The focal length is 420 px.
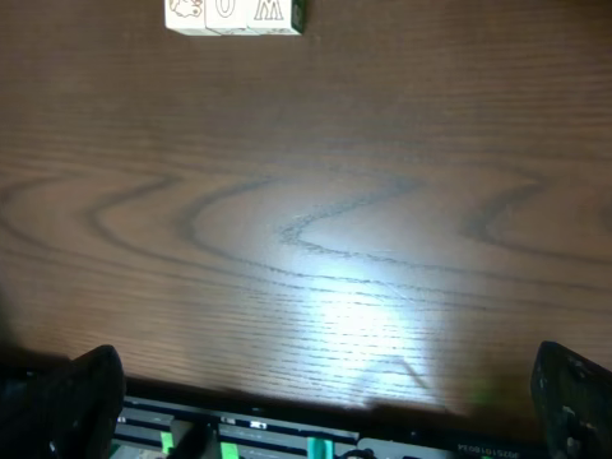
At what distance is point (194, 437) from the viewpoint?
1.240ft

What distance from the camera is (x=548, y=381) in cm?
8.7

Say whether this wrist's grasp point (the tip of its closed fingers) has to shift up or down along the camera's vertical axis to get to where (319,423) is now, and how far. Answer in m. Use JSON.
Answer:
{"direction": "down", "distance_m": 0.133}

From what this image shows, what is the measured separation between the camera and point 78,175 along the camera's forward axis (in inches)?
14.65

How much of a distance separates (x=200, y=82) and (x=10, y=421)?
0.297 metres

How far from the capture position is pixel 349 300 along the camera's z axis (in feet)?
1.097

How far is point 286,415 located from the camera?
0.370 m

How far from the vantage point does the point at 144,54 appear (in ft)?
1.076

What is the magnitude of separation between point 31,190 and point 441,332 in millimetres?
387

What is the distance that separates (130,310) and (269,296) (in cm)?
14.3

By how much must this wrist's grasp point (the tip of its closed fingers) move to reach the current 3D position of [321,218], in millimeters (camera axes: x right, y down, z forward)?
(10, -43, 228)

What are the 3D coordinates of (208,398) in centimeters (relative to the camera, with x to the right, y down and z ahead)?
(-9.3, 16.1, 39.7)

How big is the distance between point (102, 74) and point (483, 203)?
1.039 feet

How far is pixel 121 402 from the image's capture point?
9.8cm

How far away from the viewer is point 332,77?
296 millimetres

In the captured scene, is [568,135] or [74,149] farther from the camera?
[74,149]

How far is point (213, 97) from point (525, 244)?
257 mm

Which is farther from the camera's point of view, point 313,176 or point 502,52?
point 313,176

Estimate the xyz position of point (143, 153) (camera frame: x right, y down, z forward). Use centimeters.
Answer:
(-13.6, -6.4, 35.0)

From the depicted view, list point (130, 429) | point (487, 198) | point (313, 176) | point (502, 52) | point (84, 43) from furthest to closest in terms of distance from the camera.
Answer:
point (130, 429) > point (84, 43) > point (313, 176) > point (487, 198) > point (502, 52)

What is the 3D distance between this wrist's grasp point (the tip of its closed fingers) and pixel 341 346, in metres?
0.261

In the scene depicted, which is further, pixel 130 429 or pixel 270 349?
pixel 130 429

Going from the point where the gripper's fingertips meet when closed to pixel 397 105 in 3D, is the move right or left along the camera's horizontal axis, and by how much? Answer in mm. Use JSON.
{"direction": "right", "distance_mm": 62}

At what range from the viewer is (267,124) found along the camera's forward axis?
316mm

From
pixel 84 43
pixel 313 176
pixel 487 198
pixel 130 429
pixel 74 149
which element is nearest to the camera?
pixel 487 198

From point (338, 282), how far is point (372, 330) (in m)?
0.049

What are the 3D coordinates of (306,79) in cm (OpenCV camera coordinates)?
(0.1, -10.9, 30.0)
